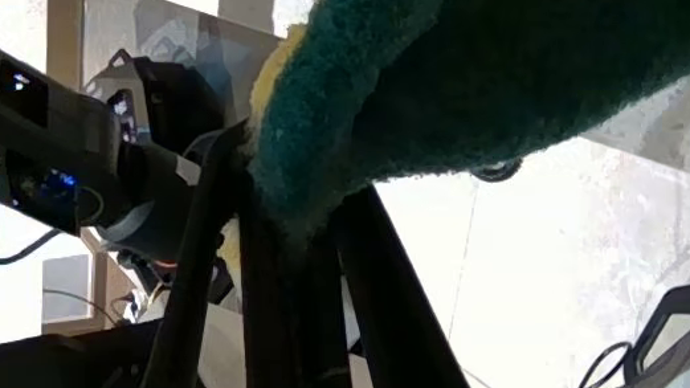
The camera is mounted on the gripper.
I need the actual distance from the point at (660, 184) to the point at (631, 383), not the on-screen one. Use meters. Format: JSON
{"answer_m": 0.350}

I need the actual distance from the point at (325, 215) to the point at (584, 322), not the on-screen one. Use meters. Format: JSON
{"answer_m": 1.437}

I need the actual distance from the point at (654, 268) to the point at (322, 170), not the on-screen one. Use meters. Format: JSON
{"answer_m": 1.351}

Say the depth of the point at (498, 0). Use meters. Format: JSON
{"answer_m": 0.114}

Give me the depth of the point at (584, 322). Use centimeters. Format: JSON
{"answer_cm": 147.9}

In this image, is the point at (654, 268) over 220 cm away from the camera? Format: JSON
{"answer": false}

